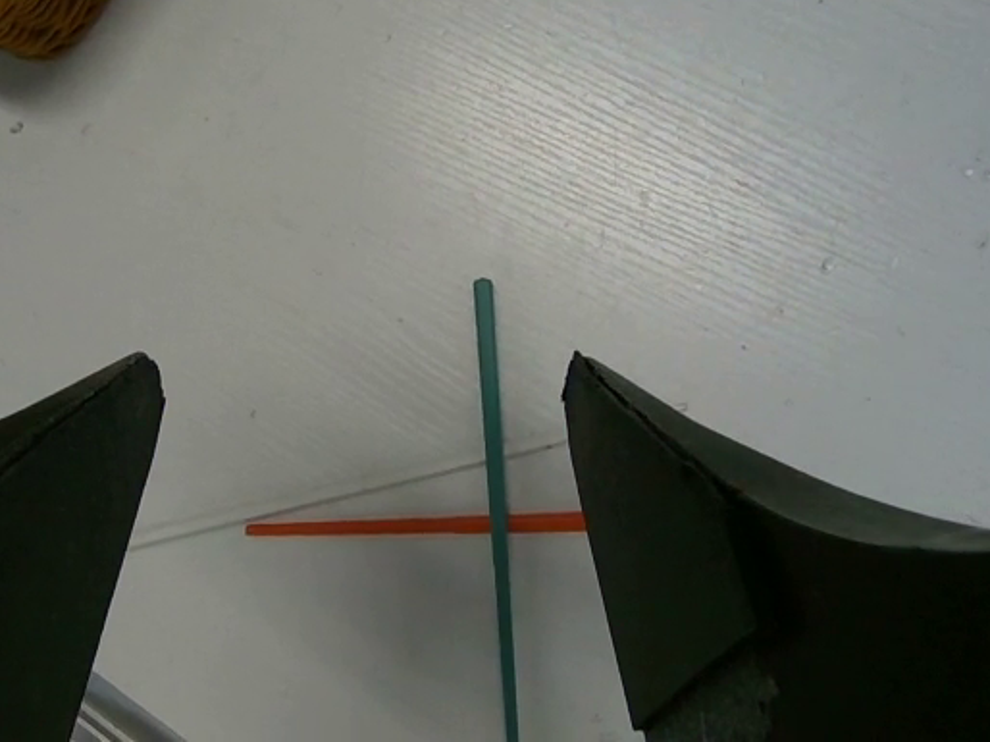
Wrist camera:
Input: How long is a straight line from the fingertips to the teal chopstick at 484,293?
(A) 0.093 m
(B) 0.140 m
(C) 0.062 m
(D) 0.211 m
Output: B
Input: In gripper-forward terms, how far away is the orange chopstick at 561,521 from the tips?
(A) 0.045 m
(B) 0.027 m
(C) 0.077 m
Output: B
Input: The orange chopstick at 561,521, left or right of the fingertips, and how much?
(A) 0.067 m left
(B) 0.067 m right
Output: B
